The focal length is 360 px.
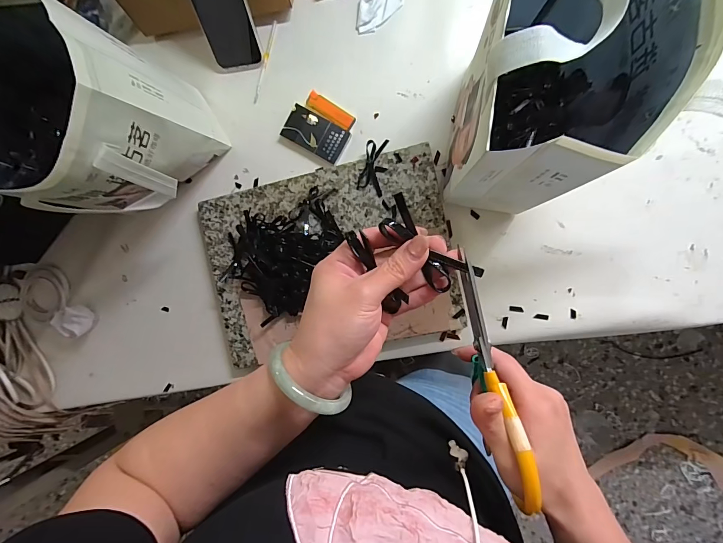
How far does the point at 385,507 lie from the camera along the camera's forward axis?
0.642 ft

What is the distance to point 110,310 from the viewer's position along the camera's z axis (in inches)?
25.72

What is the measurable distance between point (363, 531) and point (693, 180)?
61.6 cm

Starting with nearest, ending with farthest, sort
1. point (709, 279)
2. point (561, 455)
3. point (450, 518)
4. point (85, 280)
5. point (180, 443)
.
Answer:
point (450, 518)
point (561, 455)
point (180, 443)
point (709, 279)
point (85, 280)

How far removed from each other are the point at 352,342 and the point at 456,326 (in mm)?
329

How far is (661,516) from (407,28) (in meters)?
1.592

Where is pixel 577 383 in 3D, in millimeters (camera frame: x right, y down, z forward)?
(713, 369, 1197)

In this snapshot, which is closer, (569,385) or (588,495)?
(588,495)

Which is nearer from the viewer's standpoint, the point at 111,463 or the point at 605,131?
the point at 111,463

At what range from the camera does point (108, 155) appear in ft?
1.202

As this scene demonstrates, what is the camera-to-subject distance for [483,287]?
0.552 m

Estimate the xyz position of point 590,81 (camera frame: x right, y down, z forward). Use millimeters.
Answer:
(262, -218, 416)

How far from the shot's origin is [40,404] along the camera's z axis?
26.73 inches

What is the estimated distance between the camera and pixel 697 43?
0.903ft

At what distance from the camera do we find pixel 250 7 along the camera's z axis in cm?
52.3

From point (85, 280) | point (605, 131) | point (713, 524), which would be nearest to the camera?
point (605, 131)

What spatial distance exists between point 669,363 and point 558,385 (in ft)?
1.114

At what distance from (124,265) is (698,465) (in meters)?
1.687

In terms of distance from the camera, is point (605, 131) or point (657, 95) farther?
point (605, 131)

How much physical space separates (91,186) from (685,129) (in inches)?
29.71

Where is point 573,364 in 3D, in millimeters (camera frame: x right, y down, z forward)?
(698, 306, 1195)

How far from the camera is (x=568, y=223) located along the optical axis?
0.529 m

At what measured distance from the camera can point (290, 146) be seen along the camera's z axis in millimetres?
575
